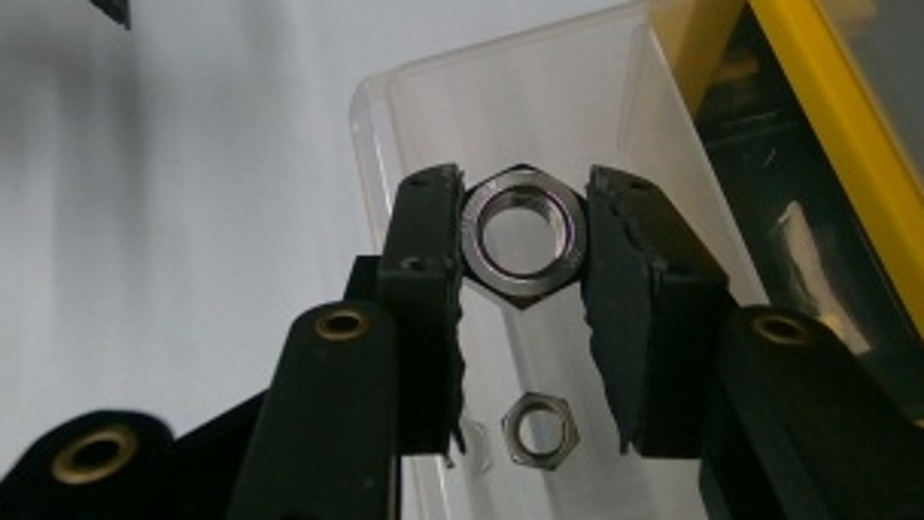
### Any idea how wide the small steel hex nut @ (536,402) is?
I'd estimate 0.9 inches.

### Can you tell how far the small steel hex nut @ (536,402) is from the camera?
Roughly 7.6 inches.

